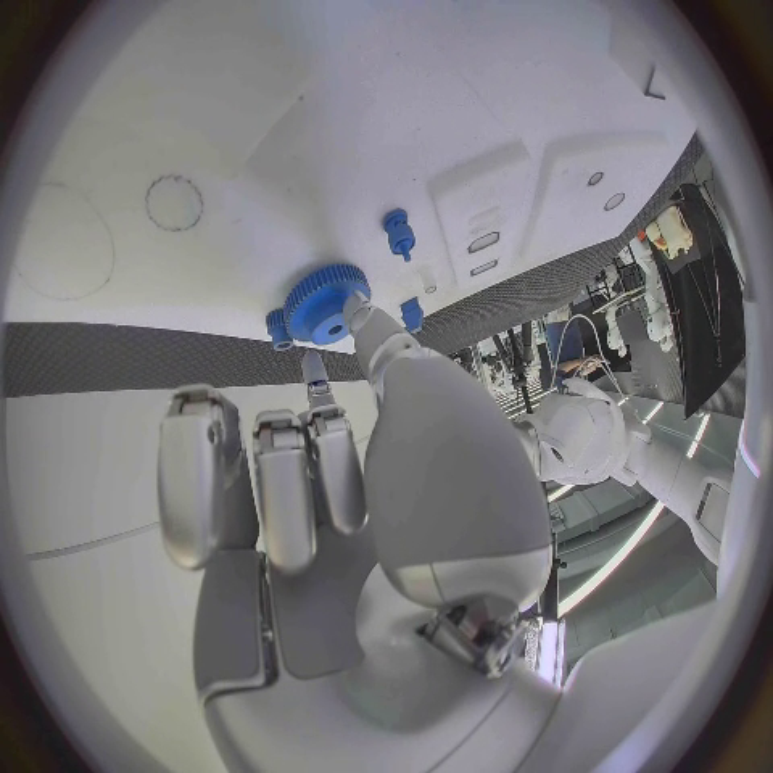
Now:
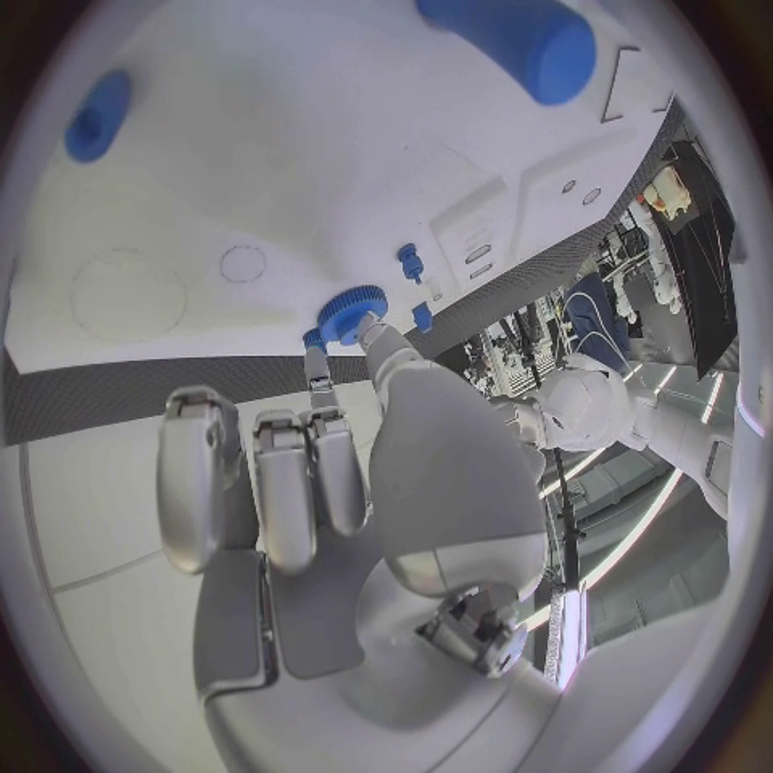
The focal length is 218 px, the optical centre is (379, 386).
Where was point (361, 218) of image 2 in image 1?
[334, 154]
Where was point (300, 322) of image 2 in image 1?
[264, 298]
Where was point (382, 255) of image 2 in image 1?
[365, 220]
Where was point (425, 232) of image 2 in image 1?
[422, 195]
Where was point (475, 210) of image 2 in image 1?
[488, 176]
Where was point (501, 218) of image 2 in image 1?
[516, 199]
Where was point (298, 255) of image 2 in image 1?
[248, 199]
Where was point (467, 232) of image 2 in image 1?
[475, 207]
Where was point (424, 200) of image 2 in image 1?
[422, 146]
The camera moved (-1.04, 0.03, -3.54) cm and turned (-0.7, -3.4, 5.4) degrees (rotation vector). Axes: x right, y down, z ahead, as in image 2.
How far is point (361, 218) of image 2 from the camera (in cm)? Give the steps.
Same point in image 1: (334, 154)
Lens distortion: too large to triangulate
Estimated depth: about 9.8 cm
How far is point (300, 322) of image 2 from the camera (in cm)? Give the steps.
Same point in image 1: (264, 298)
Lens distortion: too large to triangulate
Estimated depth: about 16.6 cm
